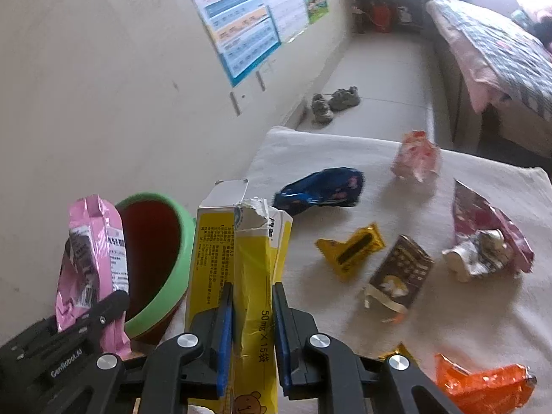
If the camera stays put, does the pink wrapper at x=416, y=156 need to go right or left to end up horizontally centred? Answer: left
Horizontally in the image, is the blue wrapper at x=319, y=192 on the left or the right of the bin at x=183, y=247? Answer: right
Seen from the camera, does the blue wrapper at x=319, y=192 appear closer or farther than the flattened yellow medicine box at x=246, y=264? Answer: farther
